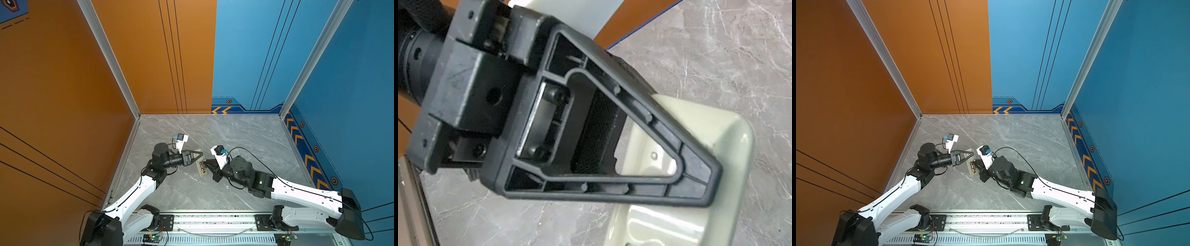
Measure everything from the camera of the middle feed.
**Which is closest to the camera between the point at (484, 139) and the point at (669, 193)?**
point at (669, 193)

**In this image, which is closer: the point at (436, 243) or the point at (660, 166)?**
point at (660, 166)

**In this picture, how far from the camera is the point at (531, 40) in centimeters? Number only.**
12.7

**What depth does the camera see the point at (498, 44) at in centimeters? Number only.**
13.5

**What's the distance to the remote control @ (724, 139) from the camera position in centimeters? Number only.**
11.6

